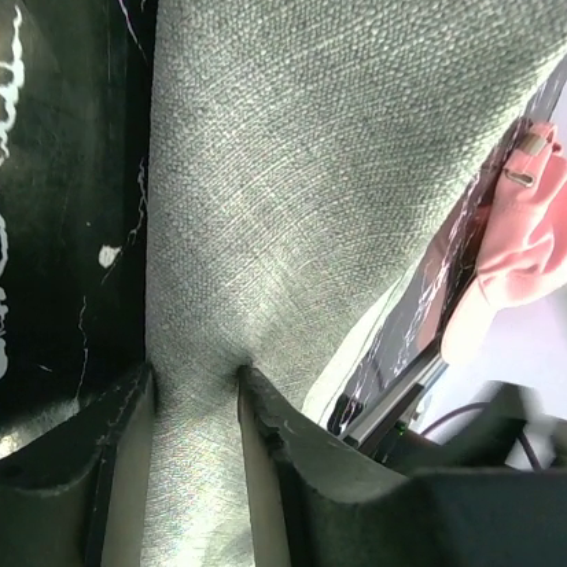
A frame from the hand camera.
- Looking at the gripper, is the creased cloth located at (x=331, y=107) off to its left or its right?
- right
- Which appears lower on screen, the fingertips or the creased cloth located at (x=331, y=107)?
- In the image, the fingertips appear lower than the creased cloth located at (x=331, y=107).
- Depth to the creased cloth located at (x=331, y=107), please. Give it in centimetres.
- The camera is 10.9cm from the creased cloth located at (x=331, y=107).
